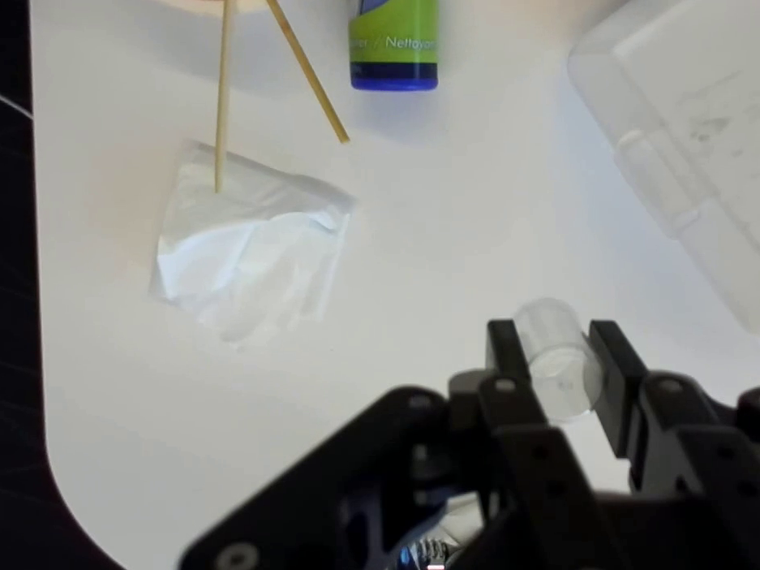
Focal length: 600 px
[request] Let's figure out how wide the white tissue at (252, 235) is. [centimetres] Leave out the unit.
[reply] 11
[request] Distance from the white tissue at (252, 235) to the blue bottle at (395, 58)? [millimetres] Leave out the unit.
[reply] 150
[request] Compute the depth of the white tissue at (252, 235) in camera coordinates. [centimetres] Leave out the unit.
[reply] 39
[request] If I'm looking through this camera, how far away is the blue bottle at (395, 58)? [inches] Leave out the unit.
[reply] 12
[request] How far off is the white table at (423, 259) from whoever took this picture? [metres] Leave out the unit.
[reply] 0.41
